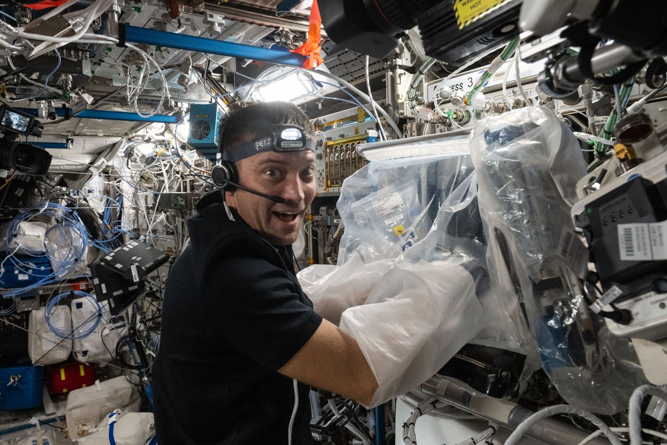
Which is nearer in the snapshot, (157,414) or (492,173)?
(492,173)

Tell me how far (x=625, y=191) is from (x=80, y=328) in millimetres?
5867

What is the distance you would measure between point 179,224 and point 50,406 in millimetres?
2650

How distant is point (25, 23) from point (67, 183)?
4.30m

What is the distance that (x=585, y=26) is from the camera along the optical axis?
0.56 m

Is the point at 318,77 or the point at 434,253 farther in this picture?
the point at 318,77

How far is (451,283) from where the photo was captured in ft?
3.60

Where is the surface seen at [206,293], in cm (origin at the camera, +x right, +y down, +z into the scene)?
(-33, 19, 107)

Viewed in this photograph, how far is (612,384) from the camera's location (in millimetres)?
992

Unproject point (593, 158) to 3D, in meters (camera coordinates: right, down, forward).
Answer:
(1.02, -0.25, 1.62)

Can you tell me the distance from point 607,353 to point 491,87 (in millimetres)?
1205

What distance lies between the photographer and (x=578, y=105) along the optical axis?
4.77ft

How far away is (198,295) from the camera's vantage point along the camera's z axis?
1088mm

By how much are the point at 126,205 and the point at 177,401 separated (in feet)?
17.2

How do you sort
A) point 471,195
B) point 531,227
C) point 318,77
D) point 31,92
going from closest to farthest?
point 531,227
point 471,195
point 318,77
point 31,92

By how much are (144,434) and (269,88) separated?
3.26m

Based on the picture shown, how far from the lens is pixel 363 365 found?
1009mm

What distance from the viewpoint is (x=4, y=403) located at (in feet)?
15.2

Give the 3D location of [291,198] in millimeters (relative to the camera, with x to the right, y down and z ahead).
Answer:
(-133, -76, 1306)

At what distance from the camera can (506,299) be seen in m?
1.07

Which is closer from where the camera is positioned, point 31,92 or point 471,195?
point 471,195

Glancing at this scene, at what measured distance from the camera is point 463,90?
5.87ft

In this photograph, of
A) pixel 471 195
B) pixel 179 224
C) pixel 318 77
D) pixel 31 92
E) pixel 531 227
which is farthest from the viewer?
pixel 179 224
